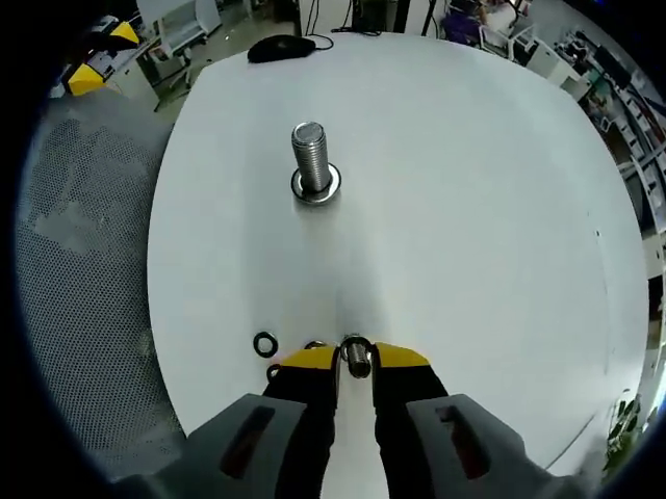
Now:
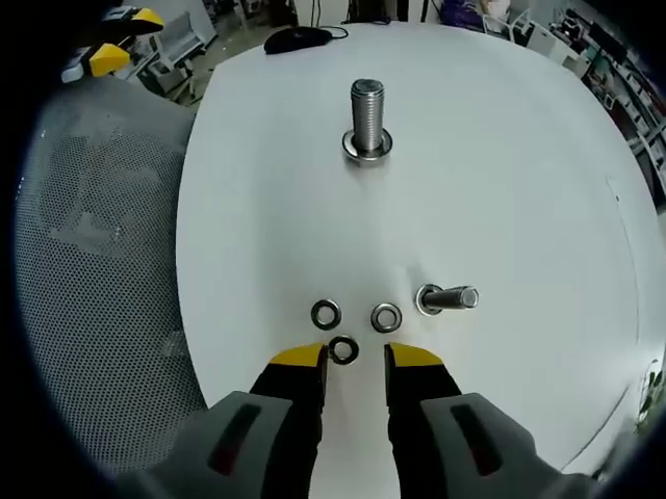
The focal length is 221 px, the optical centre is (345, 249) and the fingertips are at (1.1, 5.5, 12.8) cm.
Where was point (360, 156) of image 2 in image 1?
[306, 197]
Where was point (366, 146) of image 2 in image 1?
[312, 188]
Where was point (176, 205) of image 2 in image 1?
[149, 215]
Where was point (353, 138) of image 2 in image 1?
[301, 179]
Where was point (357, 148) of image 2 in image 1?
[304, 188]
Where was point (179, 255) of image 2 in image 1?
[149, 262]
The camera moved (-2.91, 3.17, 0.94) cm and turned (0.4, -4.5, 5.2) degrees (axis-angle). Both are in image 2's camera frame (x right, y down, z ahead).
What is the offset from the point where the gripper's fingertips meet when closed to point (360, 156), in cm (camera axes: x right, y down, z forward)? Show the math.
Same point in image 1: (306, 197)
Lens distortion: too large to triangulate
Depth by eye ≈ 14.5 cm
Right of the camera ≈ 1.0 cm
Down from the camera ≈ -6.5 cm
Offset = (right, down, depth) - fingertips = (1.0, -6.5, 14.5) - (1.1, 5.5, 12.8) = (-0.1, -12.0, 1.7) cm
Between the fingers? no
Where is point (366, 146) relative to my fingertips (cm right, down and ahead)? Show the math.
Same point in image 1: (312, 188)
Lens distortion: too large to triangulate
Depth by eye ≈ 14.1 cm
Right of the camera ≈ 1.5 cm
Down from the camera ≈ -7.2 cm
Offset = (right, down, depth) - fingertips = (1.5, -7.2, 14.1) - (1.1, 5.5, 12.8) = (0.4, -12.7, 1.3) cm
Between the fingers? no
